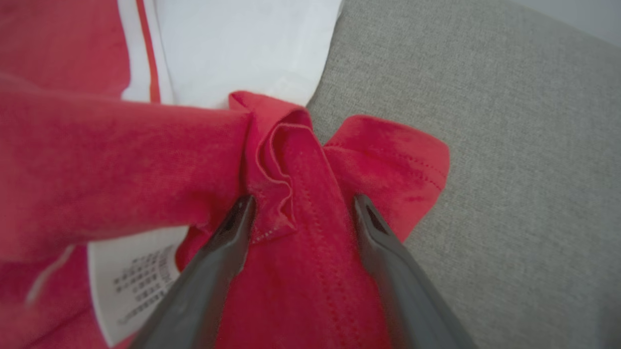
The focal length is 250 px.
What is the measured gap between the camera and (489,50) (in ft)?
0.46

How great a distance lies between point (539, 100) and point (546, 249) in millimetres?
79

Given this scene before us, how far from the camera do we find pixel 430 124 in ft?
0.40

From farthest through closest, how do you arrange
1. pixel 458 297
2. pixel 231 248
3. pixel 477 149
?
pixel 477 149
pixel 458 297
pixel 231 248

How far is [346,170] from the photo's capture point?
10.2cm

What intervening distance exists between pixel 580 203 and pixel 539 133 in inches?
1.50

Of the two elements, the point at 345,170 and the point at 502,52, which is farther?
the point at 502,52

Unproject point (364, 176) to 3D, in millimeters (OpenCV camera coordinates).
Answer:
(22, 1, 102)

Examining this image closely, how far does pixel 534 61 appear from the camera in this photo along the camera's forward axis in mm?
138

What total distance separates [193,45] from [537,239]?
19.2 cm

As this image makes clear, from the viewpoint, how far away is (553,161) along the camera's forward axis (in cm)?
11.8

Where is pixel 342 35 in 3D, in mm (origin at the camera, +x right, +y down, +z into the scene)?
(18, -79, 139)

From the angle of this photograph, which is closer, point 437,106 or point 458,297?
point 458,297

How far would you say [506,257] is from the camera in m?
0.11

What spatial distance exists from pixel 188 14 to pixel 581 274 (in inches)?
9.08

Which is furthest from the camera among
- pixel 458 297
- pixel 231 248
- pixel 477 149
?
pixel 477 149

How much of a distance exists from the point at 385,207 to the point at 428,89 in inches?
2.85

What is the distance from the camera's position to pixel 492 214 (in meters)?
0.11

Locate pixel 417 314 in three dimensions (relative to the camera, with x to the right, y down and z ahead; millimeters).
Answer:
(26, 34, 60)

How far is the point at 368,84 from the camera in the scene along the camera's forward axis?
5.13 inches

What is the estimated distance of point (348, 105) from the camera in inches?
4.93

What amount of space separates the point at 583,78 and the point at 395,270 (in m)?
0.17

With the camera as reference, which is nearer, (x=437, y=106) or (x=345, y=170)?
(x=345, y=170)
